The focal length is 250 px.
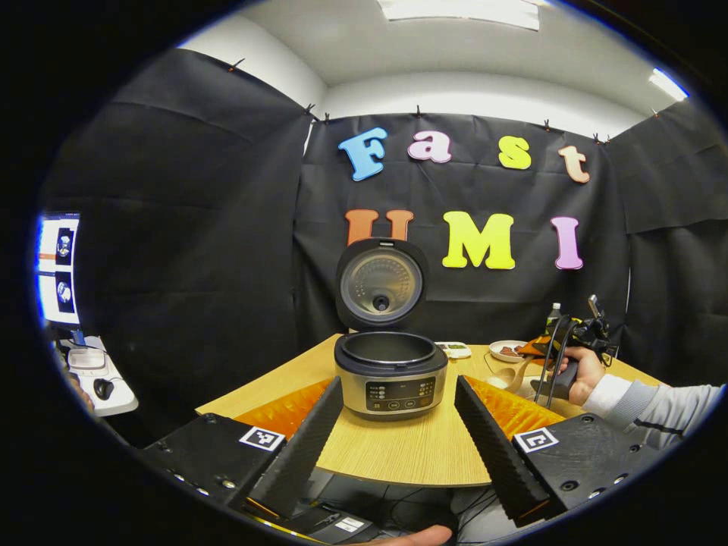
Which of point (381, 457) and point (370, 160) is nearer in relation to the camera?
point (381, 457)

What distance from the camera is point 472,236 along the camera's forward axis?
998 millimetres

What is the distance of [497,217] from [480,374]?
79.8 centimetres

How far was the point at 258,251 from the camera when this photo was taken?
977mm

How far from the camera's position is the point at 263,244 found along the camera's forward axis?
994 mm

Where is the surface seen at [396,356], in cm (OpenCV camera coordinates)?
(6.4, 20.1, 47.8)

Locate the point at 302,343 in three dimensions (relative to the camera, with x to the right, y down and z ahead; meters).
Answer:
(-0.326, 0.397, 1.156)

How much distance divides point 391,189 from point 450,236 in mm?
378

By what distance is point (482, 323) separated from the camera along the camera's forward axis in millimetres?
961

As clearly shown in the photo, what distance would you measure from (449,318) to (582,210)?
0.945 meters

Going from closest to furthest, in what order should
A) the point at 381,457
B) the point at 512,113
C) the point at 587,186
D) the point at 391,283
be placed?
the point at 381,457, the point at 391,283, the point at 587,186, the point at 512,113

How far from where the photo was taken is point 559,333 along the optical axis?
0.928 ft

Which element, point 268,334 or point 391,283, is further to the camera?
point 268,334

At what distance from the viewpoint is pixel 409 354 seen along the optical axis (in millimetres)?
479

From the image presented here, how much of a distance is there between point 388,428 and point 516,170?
50.92 inches

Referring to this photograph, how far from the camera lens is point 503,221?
958 millimetres

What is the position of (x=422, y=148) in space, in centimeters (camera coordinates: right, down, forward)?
(26.5, -72.1, 104.3)

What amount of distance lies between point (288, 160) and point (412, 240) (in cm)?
77.1

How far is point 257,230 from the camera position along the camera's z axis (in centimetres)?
96.2

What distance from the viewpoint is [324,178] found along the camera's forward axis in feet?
3.739

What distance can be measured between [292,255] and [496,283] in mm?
967

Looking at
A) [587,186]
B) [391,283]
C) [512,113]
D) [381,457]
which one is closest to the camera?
[381,457]
